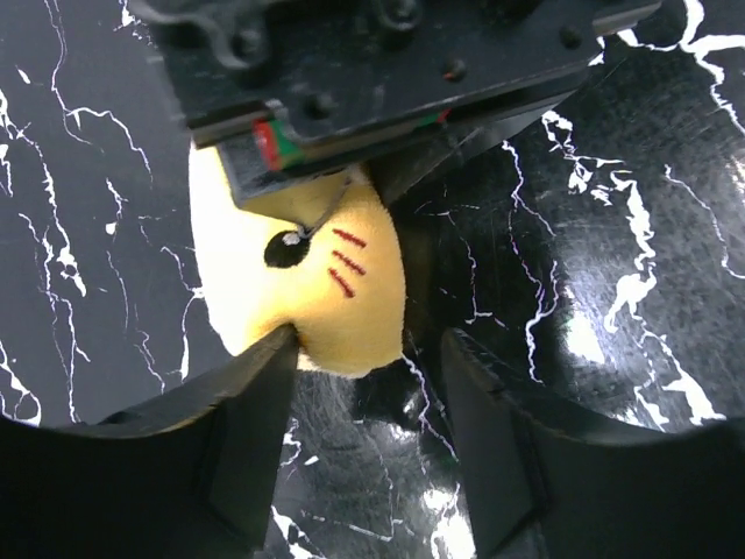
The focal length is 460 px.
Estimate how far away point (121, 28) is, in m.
0.210
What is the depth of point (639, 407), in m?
0.150
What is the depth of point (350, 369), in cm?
14.8
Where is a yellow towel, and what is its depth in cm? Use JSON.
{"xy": [342, 297], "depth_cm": 13.4}
